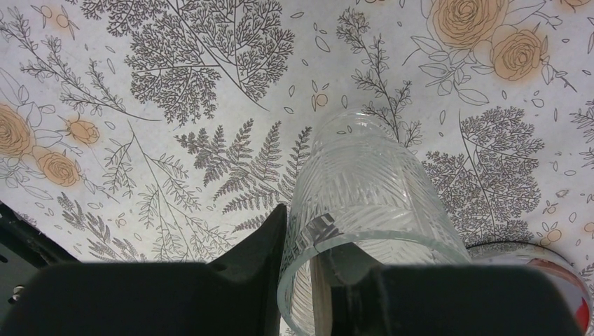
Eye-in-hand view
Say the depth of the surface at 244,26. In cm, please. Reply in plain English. 17.1 centimetres, roughly.
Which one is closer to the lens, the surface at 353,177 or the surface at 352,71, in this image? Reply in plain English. The nearer one is the surface at 353,177.
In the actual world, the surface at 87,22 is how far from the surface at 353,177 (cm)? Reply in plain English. The distance is about 17.8 centimetres.
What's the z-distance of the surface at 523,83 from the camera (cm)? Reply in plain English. Its depth is about 17.9 centimetres.
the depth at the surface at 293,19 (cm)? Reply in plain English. 16.9 centimetres.
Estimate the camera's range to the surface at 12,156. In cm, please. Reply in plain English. Close to 21.3 centimetres.
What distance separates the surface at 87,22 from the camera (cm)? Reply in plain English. I'd say 17.3 centimetres.
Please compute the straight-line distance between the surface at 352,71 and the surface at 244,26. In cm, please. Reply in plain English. I'd say 6.7 centimetres.
